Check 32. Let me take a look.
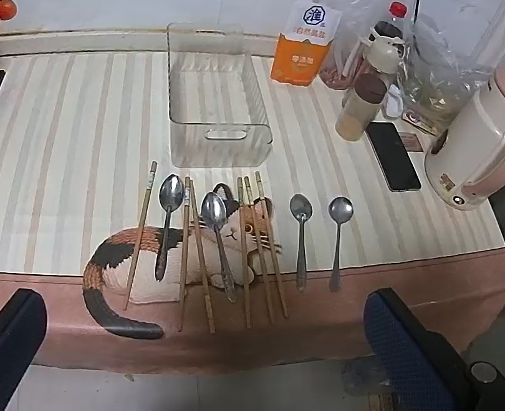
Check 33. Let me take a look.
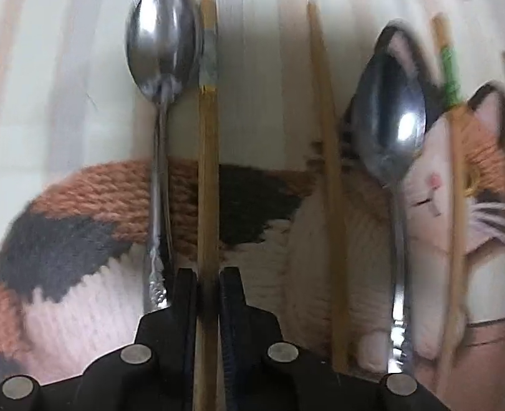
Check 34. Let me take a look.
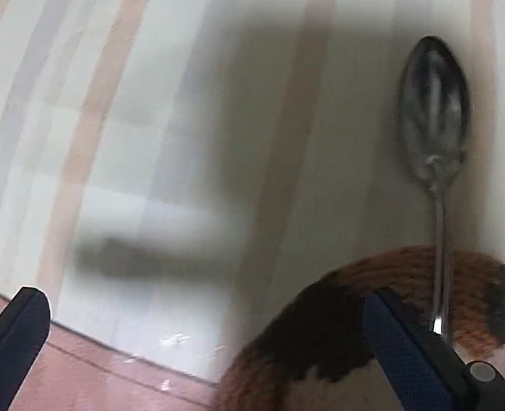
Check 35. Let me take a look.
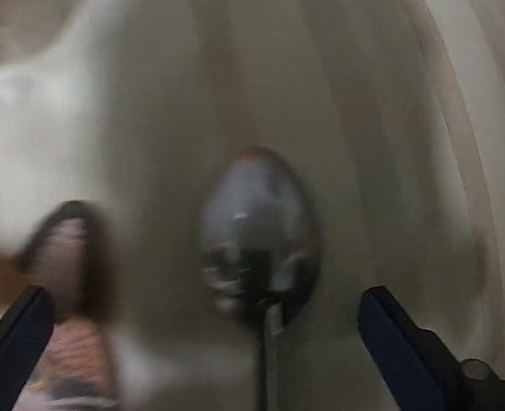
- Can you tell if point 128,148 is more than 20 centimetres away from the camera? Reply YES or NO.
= NO
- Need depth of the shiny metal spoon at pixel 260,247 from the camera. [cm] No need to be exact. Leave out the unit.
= 12
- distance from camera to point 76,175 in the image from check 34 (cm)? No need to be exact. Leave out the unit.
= 14
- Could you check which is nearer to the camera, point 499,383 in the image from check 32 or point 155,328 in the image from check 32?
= point 499,383 in the image from check 32
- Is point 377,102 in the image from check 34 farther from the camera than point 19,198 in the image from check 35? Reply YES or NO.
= YES
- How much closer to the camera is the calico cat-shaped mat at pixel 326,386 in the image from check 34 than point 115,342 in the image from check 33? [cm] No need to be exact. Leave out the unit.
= 3
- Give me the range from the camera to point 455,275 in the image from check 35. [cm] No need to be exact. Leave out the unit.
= 14
